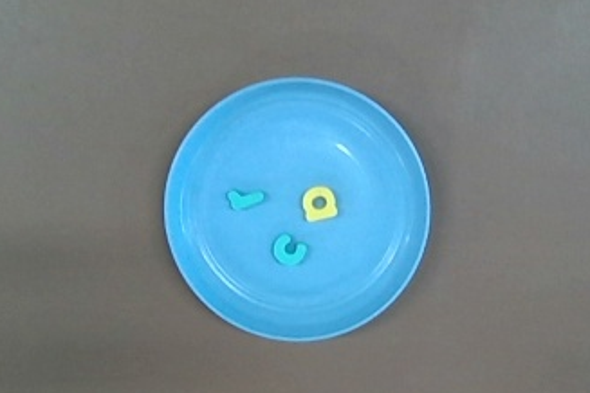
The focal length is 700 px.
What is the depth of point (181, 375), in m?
0.565
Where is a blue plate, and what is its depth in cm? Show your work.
Position in the image: (298, 186)
Opposite edges: (165, 209), (428, 209)
Span in the image = 428 − 165 = 263 px
Real span ≈ 19.5 cm
Depth = focal length × real span ÷ span in the image = 700 × 19.5 ÷ 263 = 51.9 cm
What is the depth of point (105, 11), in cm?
51.3
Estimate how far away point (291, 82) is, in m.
0.502
